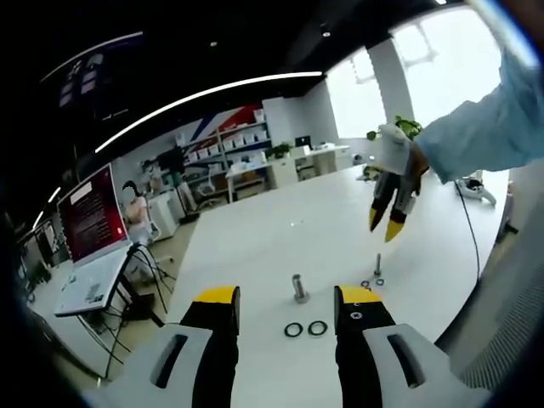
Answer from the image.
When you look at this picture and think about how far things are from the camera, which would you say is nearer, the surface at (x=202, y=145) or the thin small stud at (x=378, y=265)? thin small stud at (x=378, y=265)
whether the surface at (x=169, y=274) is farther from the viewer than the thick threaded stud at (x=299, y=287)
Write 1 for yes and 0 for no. 1
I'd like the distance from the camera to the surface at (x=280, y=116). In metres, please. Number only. 5.04
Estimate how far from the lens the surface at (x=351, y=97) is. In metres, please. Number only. 3.03
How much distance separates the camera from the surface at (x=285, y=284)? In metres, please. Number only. 0.40
